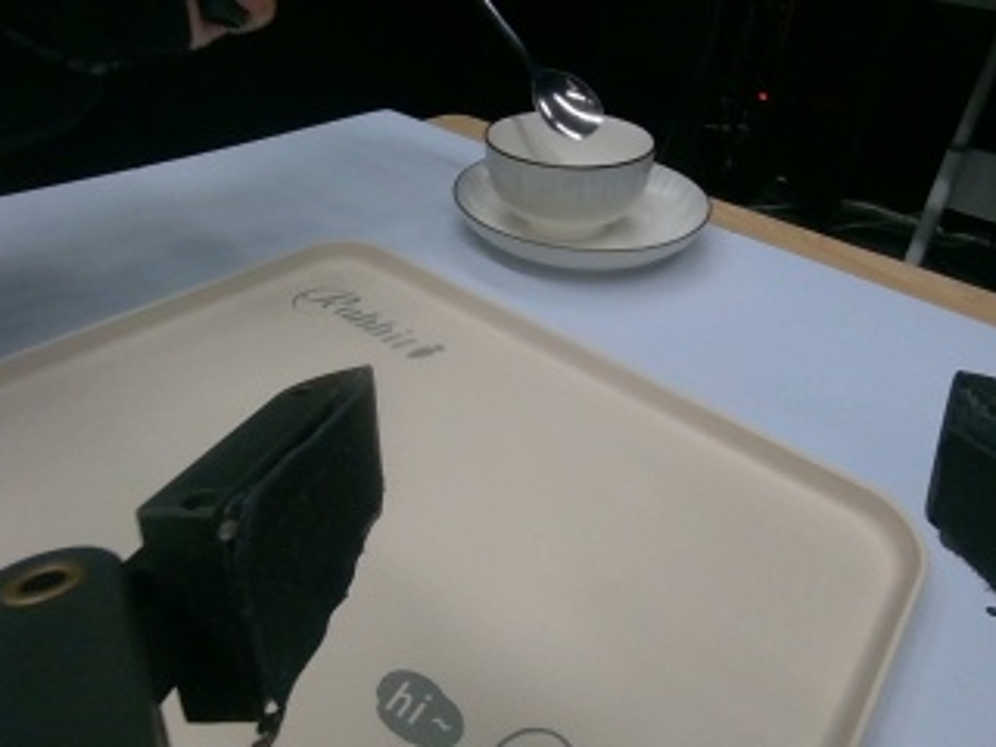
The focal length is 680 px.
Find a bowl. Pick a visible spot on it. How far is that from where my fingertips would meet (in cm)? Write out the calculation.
Where the fingertips would meet: at (640, 412), depth ≈ 11.2 cm
Bowl: at (568, 182), depth ≈ 41.0 cm
Forward = object depth - fingertip depth = 41.0 - 11.2 = 29.8 cm
Right of the fingertips ≈ -2.0 cm
Down from the fingertips ≈ -12.2 cm
Total distance = sqrt(forward^2 + right^2 + down^2) = sqrt(29.8^2 + (-2.0)^2 + (-12.2)^2) = 32.3 cm
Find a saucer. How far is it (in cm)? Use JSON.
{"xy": [664, 222], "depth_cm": 47.6}
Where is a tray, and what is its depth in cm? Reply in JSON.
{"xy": [636, 583], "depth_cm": 25.3}
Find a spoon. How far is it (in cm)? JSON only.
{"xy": [568, 101], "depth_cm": 45.8}
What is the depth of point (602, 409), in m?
0.332
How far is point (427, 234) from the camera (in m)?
0.475
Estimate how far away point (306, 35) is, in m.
0.800
